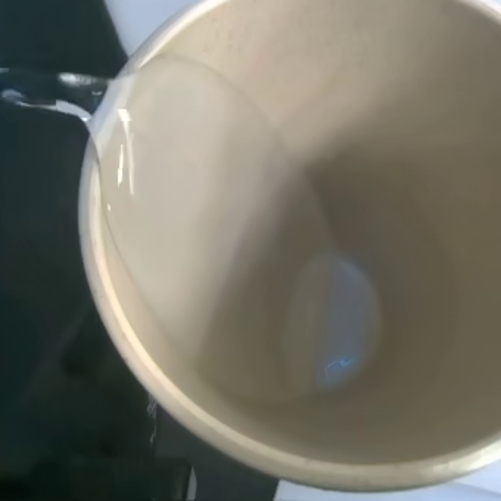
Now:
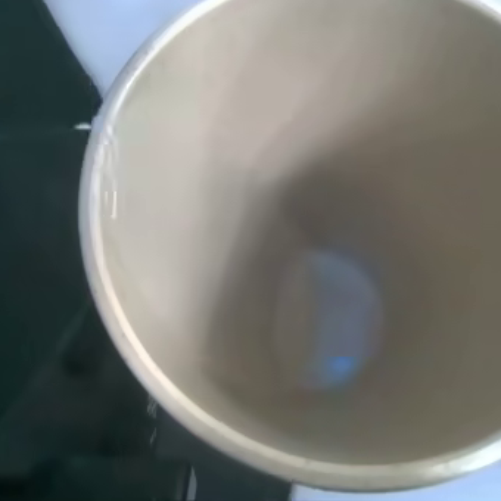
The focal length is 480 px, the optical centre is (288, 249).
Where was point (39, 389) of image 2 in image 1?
on the gripper
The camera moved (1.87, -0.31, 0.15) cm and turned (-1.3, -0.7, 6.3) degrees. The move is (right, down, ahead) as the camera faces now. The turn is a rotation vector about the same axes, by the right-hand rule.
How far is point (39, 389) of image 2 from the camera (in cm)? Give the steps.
Match in image 1: it moves with the camera, so can't triangulate
Estimated depth ≈ 7.4 cm
